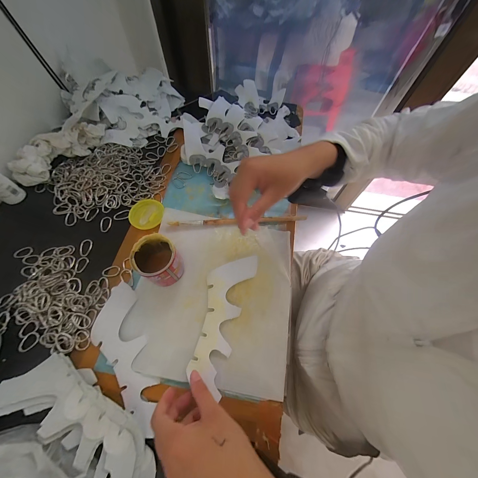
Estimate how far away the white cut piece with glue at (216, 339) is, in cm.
33.1
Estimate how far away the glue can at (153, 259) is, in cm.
33.7
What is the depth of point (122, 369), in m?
0.303
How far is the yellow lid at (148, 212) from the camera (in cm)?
41.6
